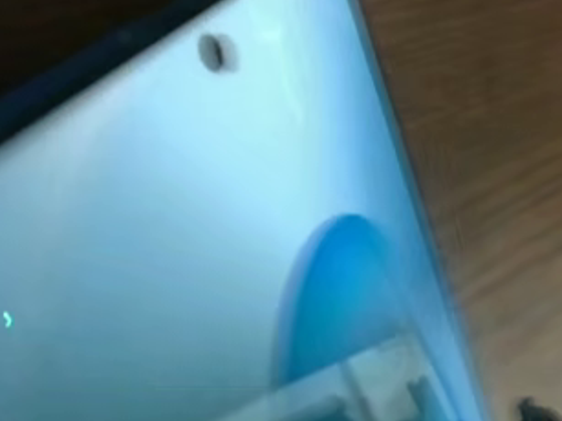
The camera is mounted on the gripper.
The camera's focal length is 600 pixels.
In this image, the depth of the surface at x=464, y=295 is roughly 0.123 meters.
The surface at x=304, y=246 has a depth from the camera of 0.084 meters.
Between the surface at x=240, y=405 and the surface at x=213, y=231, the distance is 0.024 meters.
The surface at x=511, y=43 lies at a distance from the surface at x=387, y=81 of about 0.035 meters.
